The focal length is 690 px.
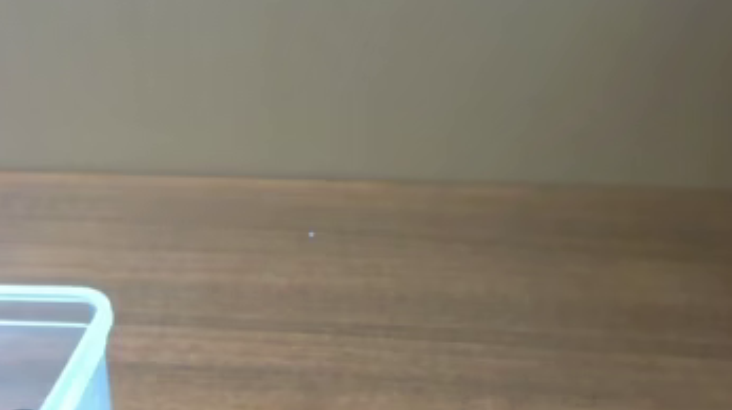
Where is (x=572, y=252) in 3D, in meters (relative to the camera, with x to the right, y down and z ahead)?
(0.159, 0.036, 0.523)

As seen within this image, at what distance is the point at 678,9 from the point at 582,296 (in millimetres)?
264

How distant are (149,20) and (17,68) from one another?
130 millimetres

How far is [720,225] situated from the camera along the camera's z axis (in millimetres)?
565

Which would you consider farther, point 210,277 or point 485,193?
point 485,193

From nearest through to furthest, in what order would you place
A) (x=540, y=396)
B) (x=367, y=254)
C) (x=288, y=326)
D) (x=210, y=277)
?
1. (x=540, y=396)
2. (x=288, y=326)
3. (x=210, y=277)
4. (x=367, y=254)

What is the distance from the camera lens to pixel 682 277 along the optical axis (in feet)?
1.60

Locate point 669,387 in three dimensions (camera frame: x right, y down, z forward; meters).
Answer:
(0.173, 0.104, 0.384)

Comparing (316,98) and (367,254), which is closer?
(367,254)

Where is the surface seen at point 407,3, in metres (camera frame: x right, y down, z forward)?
(0.034, -0.167, 0.563)

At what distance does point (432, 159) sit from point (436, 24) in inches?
4.86

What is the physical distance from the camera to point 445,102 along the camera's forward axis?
60.1 cm

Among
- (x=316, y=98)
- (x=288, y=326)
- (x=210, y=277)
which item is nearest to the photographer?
(x=288, y=326)

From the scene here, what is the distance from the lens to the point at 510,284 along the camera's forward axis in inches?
18.97

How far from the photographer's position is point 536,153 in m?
0.62

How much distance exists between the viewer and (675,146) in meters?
0.61

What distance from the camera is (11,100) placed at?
0.62 meters

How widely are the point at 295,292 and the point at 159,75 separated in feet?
0.84

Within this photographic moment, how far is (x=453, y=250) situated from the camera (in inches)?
20.52

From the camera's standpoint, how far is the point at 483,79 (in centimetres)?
59.0

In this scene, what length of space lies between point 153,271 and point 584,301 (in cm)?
30.2

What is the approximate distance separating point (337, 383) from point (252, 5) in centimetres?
33.3

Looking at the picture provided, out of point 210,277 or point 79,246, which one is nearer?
point 210,277
